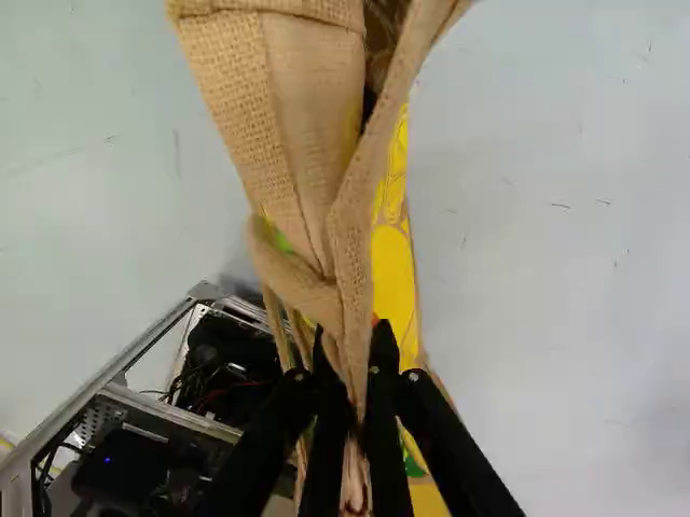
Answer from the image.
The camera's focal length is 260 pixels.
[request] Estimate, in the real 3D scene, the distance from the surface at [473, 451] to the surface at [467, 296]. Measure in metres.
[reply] 0.545 m.
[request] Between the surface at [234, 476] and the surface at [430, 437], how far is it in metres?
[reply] 0.073 m.
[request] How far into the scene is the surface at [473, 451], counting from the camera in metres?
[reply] 0.092 m.
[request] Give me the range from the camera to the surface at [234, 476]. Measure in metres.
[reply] 0.085 m.
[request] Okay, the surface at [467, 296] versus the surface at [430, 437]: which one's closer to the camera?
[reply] The surface at [430, 437].
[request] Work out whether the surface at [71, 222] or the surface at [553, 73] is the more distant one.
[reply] The surface at [71, 222].
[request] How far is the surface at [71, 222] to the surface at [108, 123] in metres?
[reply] 0.246 m.
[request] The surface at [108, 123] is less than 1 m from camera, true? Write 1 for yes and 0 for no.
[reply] 1
